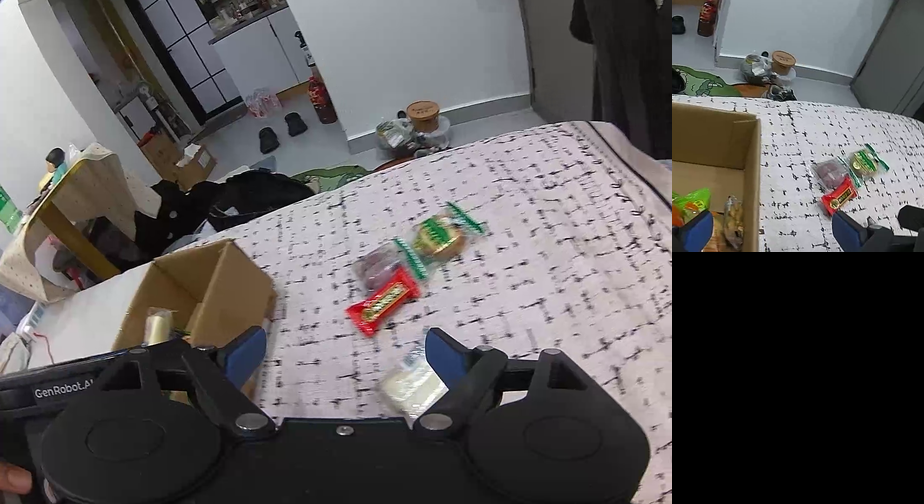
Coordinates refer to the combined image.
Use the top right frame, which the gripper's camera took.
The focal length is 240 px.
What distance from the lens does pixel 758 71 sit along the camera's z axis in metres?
1.227

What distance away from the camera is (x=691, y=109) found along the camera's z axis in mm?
249

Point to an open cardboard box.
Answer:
(751, 168)

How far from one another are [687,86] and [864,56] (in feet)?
3.743

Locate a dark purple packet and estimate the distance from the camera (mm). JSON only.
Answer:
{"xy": [829, 173], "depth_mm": 347}

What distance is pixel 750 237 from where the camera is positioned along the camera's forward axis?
18.1cm

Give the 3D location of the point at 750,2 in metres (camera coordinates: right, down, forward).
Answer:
(-0.232, -0.664, 1.137)

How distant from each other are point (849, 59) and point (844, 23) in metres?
0.274

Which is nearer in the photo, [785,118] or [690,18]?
[785,118]

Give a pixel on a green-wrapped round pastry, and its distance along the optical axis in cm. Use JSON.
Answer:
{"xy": [864, 162], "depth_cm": 38.7}

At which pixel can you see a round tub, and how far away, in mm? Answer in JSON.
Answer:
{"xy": [783, 62], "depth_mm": 1285}

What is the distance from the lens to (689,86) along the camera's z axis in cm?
112.1

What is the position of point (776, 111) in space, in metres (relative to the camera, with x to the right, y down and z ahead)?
(-0.038, -0.027, 0.433)

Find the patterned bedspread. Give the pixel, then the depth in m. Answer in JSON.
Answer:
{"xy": [840, 123], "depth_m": 0.474}

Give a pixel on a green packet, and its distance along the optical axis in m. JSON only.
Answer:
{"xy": [690, 200], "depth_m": 0.233}

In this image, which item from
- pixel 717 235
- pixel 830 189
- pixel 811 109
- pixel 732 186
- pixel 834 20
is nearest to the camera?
pixel 717 235

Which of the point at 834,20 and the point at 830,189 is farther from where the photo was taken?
the point at 834,20

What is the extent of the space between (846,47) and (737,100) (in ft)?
4.090

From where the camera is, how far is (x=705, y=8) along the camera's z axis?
1434 mm

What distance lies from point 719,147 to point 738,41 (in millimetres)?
1151

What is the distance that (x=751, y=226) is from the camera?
0.181m

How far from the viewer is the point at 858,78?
163.9 cm

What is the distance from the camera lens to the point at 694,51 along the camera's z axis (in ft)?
4.540
